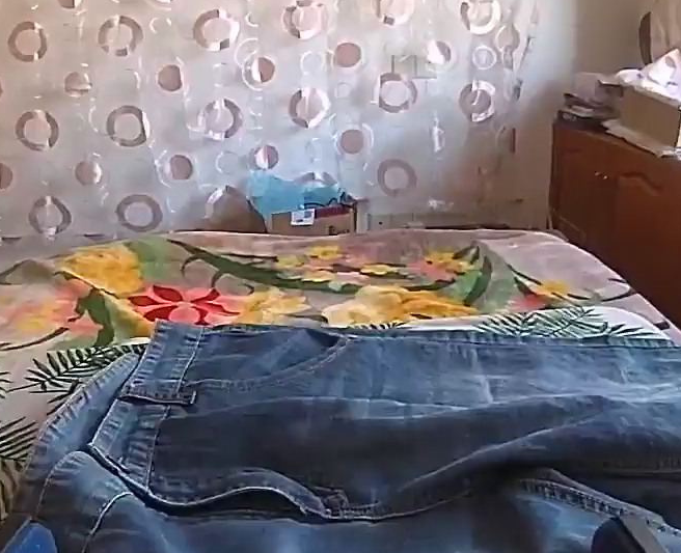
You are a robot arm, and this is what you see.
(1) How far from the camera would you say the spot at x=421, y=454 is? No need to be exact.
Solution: Approximately 0.4 m.
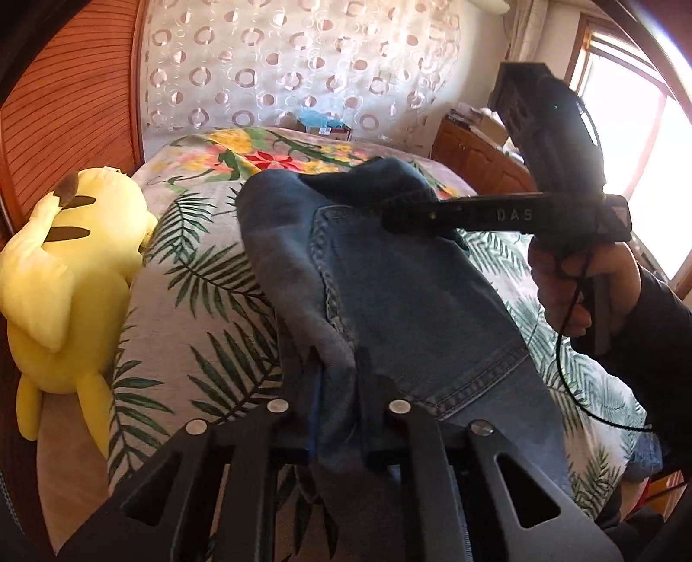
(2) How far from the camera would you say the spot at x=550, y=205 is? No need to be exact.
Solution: Approximately 0.1 m.
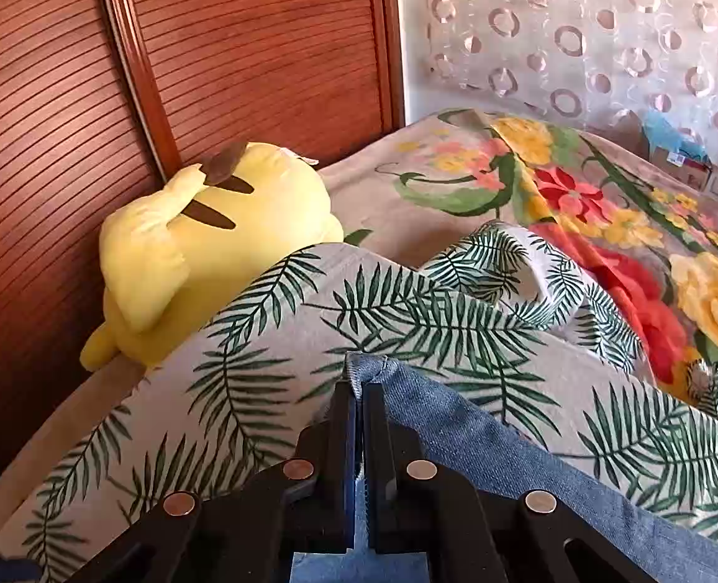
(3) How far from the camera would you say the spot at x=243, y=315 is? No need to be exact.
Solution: Approximately 0.3 m.
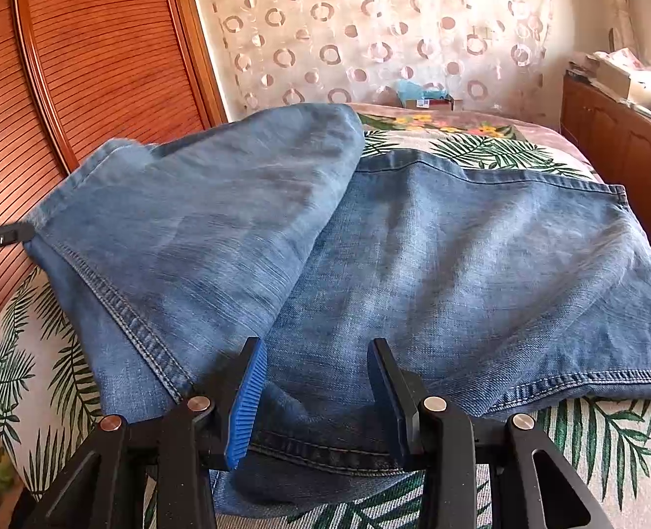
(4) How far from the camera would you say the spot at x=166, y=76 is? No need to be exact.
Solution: Approximately 0.9 m.
